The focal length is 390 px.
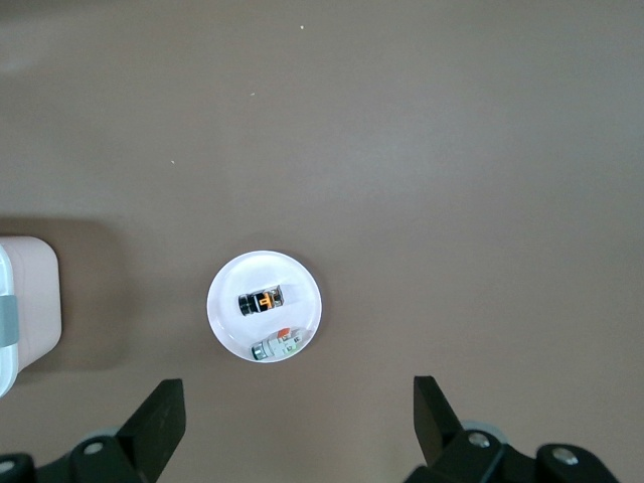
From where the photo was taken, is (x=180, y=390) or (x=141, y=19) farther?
(x=141, y=19)

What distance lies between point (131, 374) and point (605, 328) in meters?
0.802

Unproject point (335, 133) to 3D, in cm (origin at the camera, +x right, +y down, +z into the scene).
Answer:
(1.8, -17.5, 62.0)

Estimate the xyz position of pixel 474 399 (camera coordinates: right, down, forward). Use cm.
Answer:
(25.5, 26.7, 65.7)

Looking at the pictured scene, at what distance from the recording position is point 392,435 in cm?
66.3

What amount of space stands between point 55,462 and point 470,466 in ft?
0.362

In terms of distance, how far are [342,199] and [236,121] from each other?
0.209 m

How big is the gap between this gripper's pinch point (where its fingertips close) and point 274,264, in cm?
47.4

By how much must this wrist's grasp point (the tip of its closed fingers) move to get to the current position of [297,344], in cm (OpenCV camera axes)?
(-3.2, 10.3, 46.0)

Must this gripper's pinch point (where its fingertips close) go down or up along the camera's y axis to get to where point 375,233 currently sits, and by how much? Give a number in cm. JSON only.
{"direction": "up", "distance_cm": 7.5}

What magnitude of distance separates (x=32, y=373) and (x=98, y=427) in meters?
0.142

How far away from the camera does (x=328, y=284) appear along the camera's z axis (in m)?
0.641

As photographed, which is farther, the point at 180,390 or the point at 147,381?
the point at 147,381

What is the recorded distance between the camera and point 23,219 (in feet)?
2.072

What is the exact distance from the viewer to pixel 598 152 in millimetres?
622

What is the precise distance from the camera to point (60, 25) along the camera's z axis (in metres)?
0.606

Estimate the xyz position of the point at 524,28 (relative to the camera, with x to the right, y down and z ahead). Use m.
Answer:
(0.315, -0.337, 0.605)

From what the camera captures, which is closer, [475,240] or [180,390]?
[180,390]

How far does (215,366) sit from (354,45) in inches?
22.39

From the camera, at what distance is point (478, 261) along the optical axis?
2.090 feet

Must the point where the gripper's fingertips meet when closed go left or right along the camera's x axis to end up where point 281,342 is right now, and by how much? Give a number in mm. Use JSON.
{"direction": "left", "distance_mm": 58}

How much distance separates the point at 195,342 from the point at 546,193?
0.627 meters

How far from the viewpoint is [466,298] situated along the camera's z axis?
0.642m

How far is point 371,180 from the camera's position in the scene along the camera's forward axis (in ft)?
2.054

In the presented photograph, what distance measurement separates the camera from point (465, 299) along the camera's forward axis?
642 mm
